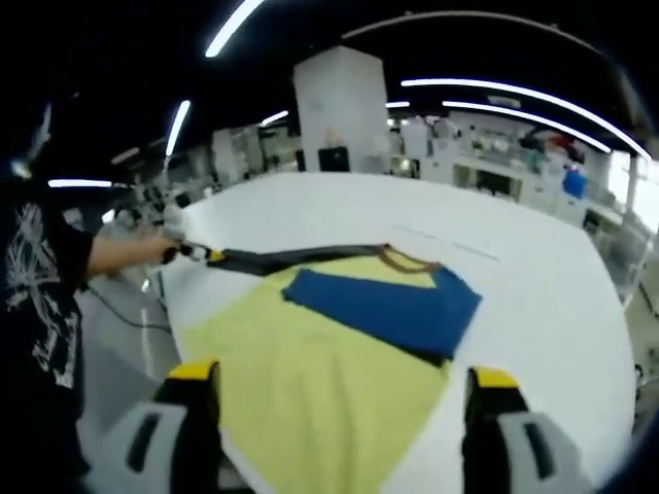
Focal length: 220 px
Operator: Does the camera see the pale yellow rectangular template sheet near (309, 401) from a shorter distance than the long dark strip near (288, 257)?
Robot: yes
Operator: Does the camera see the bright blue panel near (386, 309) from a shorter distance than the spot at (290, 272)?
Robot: yes
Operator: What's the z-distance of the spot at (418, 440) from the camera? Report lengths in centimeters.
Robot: 15.7
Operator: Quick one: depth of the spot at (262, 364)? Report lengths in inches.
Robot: 10.2
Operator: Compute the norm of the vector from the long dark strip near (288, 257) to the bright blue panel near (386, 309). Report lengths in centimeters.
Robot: 24.4
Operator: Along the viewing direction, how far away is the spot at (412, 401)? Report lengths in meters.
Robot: 0.196
